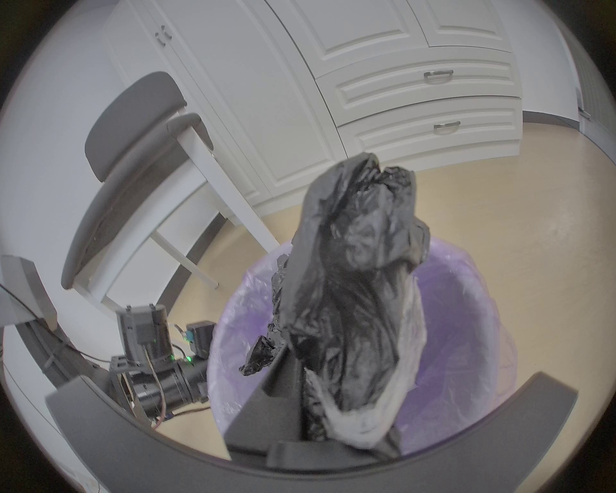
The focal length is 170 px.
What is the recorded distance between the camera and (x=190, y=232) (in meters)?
0.95

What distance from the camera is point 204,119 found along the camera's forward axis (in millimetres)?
531

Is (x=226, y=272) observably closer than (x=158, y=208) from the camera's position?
No

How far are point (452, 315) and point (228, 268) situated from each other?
0.80 meters

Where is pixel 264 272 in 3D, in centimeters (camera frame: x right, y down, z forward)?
(-5.0, 3.0, 18.9)

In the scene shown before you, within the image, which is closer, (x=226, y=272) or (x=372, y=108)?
(x=372, y=108)

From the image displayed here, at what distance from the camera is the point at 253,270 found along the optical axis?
0.618 feet

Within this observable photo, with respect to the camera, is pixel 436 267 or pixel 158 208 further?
pixel 158 208

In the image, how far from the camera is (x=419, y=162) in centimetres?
54.6

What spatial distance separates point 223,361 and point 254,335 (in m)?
0.05

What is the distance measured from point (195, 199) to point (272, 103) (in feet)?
2.82

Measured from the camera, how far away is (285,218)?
792 mm

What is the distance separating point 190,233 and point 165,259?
0.778 feet

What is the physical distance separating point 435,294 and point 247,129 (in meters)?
0.76

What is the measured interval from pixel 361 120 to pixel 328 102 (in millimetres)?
129

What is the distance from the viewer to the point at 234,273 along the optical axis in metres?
0.67

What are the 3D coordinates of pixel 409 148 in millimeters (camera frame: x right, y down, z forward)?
(382, -369, 511)

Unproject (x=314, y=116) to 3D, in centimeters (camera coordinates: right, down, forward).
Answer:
(2.3, -46.0, 50.0)

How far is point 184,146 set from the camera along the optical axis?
0.524 feet

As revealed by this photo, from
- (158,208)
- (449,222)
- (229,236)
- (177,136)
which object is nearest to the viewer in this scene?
(177,136)

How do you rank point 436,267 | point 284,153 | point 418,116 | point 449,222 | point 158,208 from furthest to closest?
point 284,153 → point 418,116 → point 449,222 → point 158,208 → point 436,267

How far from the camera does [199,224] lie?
1013mm

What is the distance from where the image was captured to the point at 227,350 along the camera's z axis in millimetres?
141
